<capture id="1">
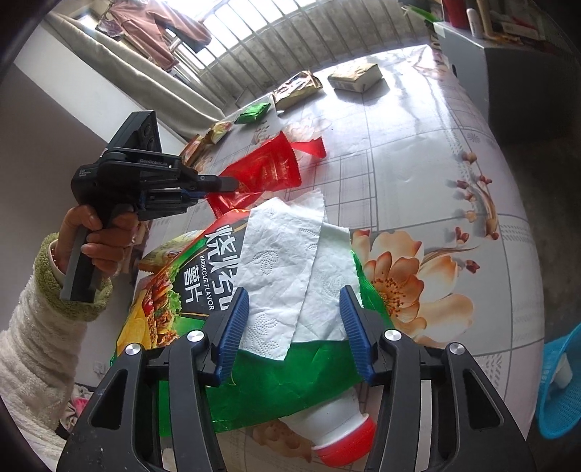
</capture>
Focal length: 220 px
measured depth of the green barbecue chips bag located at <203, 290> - 12 centimeters
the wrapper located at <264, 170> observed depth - 23 centimeters
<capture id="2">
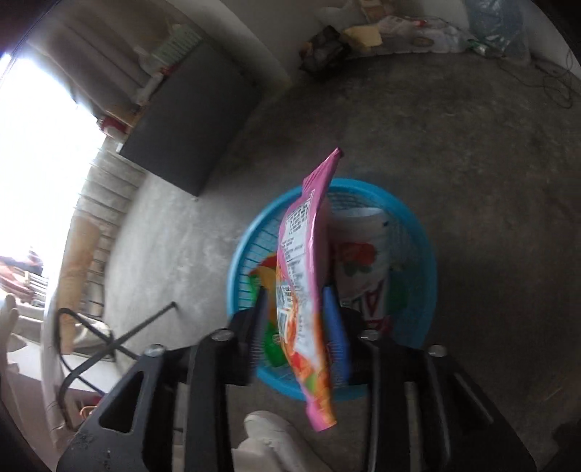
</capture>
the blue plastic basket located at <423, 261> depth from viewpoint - 17 centimeters
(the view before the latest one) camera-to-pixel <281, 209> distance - 16 centimeters
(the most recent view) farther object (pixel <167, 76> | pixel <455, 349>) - Pixel <167, 76>
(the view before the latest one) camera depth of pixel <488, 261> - 11 centimeters
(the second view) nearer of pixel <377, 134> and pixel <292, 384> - Pixel <292, 384>
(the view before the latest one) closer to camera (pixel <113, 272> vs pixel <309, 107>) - Pixel <113, 272>
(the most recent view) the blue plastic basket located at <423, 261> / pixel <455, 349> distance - 25 centimeters
